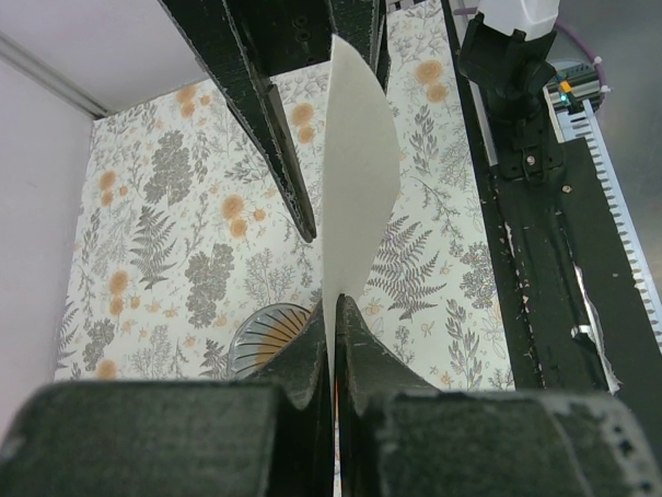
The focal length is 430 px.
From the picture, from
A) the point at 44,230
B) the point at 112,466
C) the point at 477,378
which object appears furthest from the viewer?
the point at 44,230

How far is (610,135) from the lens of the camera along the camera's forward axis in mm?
493

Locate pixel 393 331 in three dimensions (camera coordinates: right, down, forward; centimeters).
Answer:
(7.6, 10.1, 52.2)

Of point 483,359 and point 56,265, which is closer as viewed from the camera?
point 483,359

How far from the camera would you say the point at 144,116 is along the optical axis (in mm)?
827

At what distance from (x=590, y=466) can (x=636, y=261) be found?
1.686 feet

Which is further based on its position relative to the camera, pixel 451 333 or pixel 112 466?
pixel 451 333

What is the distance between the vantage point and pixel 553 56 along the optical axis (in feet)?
1.789

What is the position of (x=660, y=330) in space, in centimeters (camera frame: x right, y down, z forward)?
(33.1, 8.2, 41.7)

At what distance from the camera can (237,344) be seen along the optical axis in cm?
41.6

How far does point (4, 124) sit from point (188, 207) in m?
0.351

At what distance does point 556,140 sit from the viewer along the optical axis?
50.4 cm

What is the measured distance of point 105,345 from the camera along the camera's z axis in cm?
69.0

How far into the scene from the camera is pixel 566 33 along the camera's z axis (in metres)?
0.547

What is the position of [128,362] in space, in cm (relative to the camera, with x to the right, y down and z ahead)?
(-31.2, 17.6, 66.2)

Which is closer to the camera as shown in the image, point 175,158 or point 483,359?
point 483,359

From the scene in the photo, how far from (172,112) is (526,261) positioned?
665mm

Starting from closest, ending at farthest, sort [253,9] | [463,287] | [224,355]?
1. [253,9]
2. [463,287]
3. [224,355]

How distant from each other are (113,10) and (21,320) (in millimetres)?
528

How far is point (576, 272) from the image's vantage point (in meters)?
0.460

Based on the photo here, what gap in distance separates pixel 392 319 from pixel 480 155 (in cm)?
24.0

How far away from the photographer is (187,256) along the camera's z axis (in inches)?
26.81

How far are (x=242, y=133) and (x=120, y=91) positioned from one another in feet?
1.142
